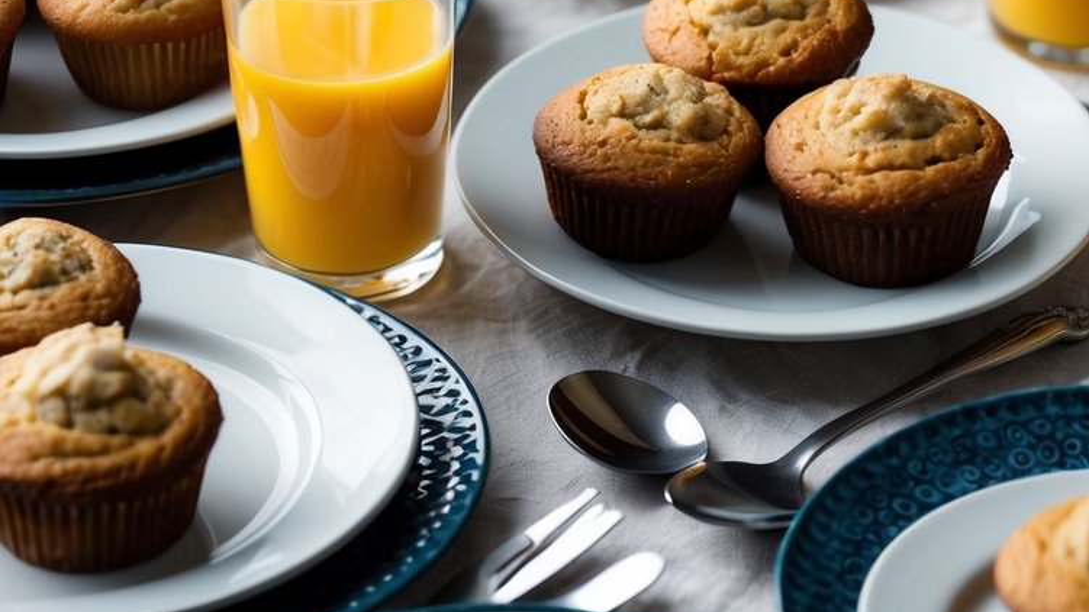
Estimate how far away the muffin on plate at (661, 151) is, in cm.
116.0
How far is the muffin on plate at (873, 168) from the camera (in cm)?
114.9
